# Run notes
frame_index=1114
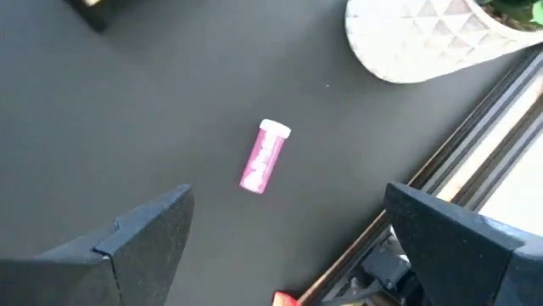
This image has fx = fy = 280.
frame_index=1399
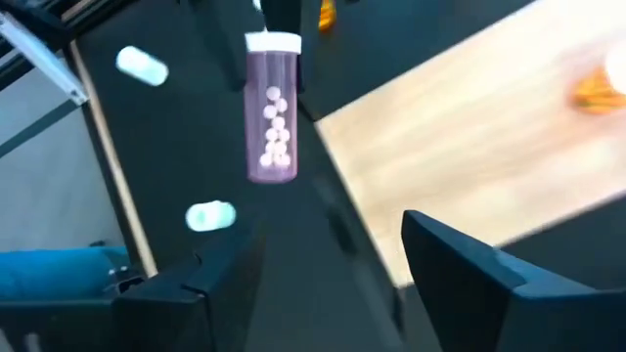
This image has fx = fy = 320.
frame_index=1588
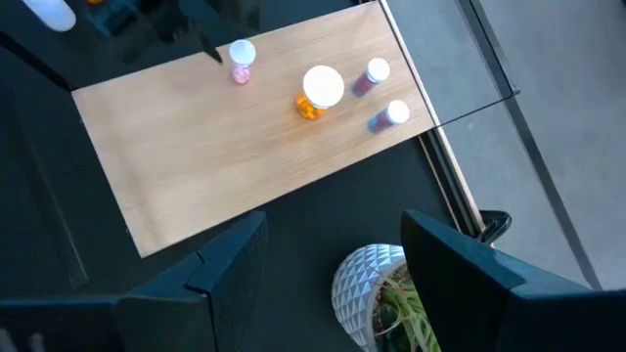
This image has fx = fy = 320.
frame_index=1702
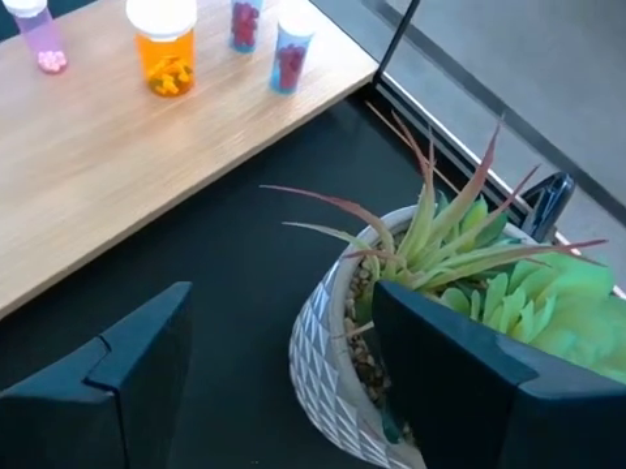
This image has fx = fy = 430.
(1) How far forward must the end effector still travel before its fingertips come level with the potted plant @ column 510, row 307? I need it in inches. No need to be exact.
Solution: ~2 inches
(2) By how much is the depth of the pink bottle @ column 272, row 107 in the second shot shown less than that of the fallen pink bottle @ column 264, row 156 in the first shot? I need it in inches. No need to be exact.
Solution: 5 inches
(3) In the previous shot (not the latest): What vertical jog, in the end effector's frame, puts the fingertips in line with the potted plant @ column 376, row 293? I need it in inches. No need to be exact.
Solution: down 6 inches
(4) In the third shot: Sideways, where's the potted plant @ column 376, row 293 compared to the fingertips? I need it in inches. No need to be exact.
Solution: right 2 inches
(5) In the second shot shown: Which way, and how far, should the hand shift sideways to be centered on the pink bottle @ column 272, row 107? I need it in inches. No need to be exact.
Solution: left 1 inch
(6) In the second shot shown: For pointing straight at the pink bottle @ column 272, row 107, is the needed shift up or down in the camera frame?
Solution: up
